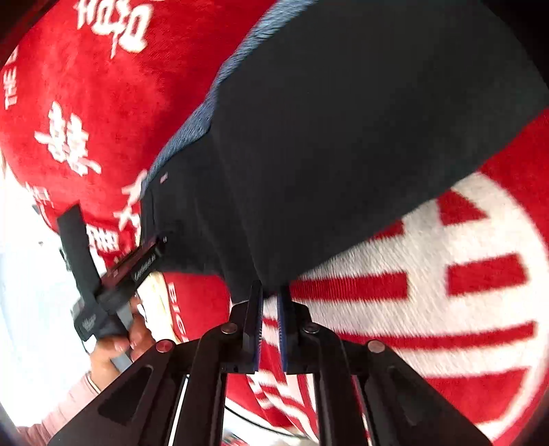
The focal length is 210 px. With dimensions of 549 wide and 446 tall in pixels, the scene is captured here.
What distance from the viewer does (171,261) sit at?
8.19 inches

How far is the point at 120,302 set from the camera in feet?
0.471

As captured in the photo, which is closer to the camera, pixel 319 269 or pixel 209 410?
pixel 209 410

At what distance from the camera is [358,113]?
73 mm

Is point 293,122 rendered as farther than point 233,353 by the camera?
Yes

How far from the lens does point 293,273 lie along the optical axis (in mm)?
113

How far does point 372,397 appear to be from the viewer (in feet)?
0.149

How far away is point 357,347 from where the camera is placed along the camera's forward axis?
64 millimetres

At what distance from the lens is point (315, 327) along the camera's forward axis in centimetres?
7.7

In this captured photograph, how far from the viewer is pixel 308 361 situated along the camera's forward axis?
0.063 metres

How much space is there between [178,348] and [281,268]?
0.069m

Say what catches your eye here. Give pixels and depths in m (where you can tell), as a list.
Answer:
- pants [343, 144]: 0.081 m
- pale pink sleeve [61, 408]
- blanket [446, 292]

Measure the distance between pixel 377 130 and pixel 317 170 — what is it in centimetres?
3.4

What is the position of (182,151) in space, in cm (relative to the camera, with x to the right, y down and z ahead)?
(-8.9, -8.3, 18.7)

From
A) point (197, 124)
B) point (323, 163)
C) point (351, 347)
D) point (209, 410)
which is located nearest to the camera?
point (209, 410)

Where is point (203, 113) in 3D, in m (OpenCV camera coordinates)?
(-0.061, -0.108, 0.161)

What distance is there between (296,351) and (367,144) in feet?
0.278

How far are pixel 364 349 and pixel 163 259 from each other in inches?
8.21
